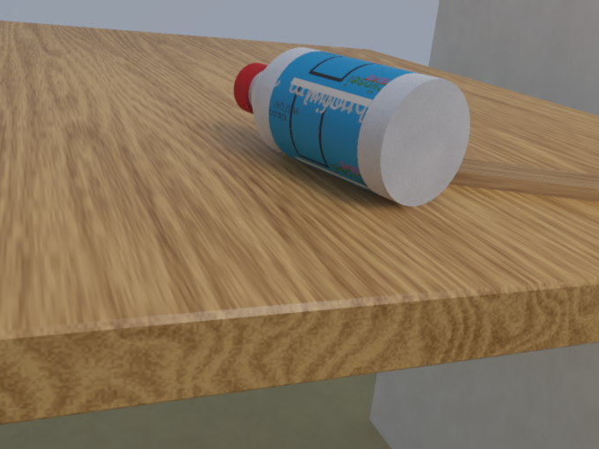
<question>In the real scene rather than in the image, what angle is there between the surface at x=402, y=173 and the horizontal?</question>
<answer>90°</answer>
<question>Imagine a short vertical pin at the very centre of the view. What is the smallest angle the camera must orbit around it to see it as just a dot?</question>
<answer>70°</answer>
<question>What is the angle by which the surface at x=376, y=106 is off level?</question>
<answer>57°</answer>
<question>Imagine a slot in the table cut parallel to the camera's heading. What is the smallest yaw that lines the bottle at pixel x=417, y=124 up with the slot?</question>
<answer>40°</answer>
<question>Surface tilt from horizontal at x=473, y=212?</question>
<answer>0°</answer>
